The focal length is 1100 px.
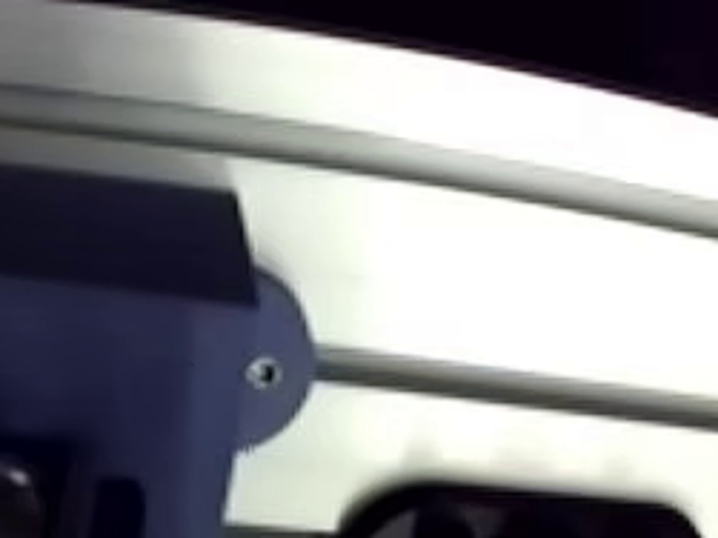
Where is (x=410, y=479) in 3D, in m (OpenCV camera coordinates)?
(0.013, 0.052, 0.268)

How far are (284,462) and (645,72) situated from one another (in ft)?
0.414

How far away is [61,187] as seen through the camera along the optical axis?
0.215 metres

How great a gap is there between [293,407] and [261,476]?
2.7cm

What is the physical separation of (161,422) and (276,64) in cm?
9.0

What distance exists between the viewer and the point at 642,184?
0.257 metres

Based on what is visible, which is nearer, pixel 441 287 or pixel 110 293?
pixel 110 293

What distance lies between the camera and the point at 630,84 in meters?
0.246

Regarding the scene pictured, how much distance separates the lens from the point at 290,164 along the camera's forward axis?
0.238 metres

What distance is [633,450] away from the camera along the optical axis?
0.275 metres

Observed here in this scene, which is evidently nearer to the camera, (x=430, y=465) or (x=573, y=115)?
(x=573, y=115)

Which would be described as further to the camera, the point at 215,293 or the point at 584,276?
the point at 584,276

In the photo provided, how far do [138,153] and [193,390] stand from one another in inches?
3.02

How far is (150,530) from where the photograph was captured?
179mm

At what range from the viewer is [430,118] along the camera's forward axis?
239 mm

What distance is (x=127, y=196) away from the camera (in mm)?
218

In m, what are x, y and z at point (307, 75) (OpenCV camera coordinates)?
(-0.010, -0.041, 0.232)

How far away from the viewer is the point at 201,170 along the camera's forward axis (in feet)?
0.772

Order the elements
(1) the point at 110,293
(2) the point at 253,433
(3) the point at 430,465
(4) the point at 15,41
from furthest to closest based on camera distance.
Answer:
1. (3) the point at 430,465
2. (2) the point at 253,433
3. (4) the point at 15,41
4. (1) the point at 110,293

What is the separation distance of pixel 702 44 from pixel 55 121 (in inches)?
6.14

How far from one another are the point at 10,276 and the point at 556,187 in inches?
5.33

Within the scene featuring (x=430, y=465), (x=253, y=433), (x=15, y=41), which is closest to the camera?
(x=15, y=41)

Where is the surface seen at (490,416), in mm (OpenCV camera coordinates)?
(32, 35, 266)
